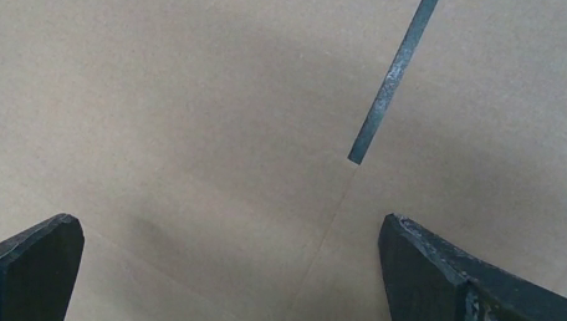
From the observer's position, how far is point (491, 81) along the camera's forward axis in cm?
14.8

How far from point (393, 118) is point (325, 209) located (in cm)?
3.3

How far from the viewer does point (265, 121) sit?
16.6cm

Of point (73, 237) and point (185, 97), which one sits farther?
point (185, 97)

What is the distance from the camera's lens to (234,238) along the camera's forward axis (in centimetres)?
16.9

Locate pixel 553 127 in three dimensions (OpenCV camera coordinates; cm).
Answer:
(7.0, -0.9, 14.4)

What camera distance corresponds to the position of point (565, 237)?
0.143 meters

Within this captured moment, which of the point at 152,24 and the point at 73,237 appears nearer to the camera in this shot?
the point at 73,237

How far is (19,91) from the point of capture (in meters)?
0.193

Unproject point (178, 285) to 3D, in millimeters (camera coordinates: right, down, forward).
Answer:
(-35, 41, 174)

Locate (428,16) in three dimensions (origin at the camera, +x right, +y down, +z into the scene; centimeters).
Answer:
(4.0, -4.0, 15.3)

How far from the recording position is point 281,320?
0.165 m

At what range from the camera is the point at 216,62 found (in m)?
0.170

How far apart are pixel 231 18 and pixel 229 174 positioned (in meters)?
0.049

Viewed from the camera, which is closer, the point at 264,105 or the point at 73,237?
the point at 73,237

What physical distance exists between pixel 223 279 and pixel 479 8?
0.358 ft

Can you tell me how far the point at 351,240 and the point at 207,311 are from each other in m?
0.053

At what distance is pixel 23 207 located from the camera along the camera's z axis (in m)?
0.192

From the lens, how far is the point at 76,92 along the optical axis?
0.185 m

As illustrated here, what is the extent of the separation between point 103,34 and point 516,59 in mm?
130

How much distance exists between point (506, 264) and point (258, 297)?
72mm
